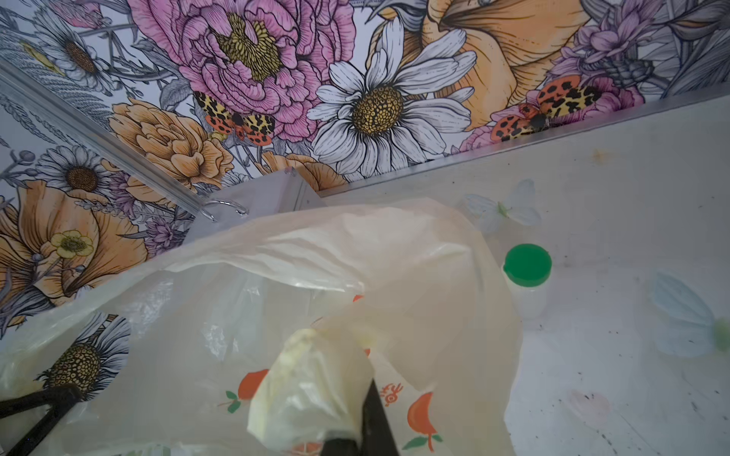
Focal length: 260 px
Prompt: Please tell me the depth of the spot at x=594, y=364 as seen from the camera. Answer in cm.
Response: 28.0 cm.

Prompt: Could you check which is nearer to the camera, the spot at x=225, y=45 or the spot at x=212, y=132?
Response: The spot at x=225, y=45.

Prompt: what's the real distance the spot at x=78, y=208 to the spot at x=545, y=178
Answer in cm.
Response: 94.2 cm.

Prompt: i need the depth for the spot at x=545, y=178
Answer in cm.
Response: 39.9 cm.

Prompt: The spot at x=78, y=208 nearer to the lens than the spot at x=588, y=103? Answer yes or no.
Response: No.

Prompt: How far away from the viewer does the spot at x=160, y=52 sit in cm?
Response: 43.9 cm.

